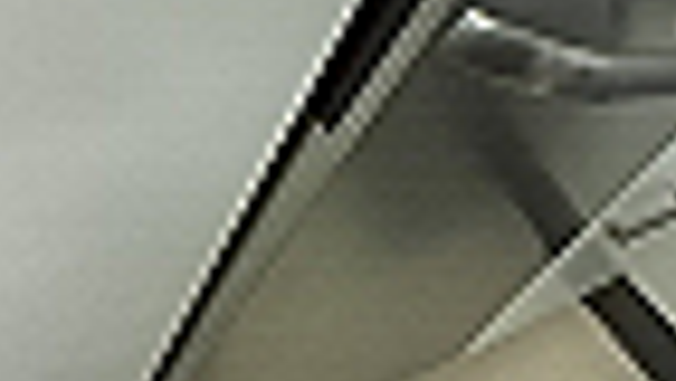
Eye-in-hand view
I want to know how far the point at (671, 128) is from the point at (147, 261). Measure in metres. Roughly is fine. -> Just about 0.68 metres.
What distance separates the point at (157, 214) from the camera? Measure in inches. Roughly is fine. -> Roughly 20 inches from the viewpoint.
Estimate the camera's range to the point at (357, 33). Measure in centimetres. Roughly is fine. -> It's roughly 47 centimetres from the lens.
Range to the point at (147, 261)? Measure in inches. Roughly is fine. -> Roughly 21 inches from the viewpoint.
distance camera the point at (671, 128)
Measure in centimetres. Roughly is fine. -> Roughly 98 centimetres from the viewpoint.
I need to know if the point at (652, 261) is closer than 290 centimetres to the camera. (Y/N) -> Y
